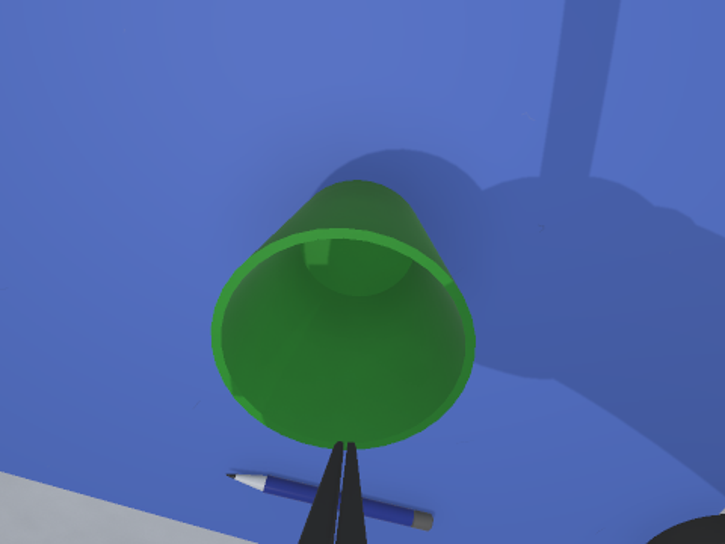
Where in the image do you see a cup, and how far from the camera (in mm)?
(345, 324), 228 mm

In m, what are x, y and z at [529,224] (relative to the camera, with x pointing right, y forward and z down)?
(0.070, 0.229, -0.020)

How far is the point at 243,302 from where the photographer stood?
0.584 ft

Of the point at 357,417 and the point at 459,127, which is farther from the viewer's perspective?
the point at 459,127

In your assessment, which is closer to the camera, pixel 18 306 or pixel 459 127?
pixel 459 127

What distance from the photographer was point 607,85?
203 millimetres

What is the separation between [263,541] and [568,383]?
0.649 ft

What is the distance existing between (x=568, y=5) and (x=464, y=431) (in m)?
0.197

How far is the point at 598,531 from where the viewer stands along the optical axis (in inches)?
12.16

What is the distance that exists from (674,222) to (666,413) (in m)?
0.103

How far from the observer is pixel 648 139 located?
21.1 centimetres

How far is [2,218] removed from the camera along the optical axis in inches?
9.46

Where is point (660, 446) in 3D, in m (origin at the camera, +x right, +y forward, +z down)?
(0.154, 0.279, 0.090)

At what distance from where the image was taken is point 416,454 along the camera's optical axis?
28.9cm

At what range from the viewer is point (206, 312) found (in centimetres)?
25.6

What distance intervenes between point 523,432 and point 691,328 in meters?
0.094

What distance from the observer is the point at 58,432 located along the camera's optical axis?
0.294 m

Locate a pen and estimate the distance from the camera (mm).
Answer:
[308, 493], 295 mm
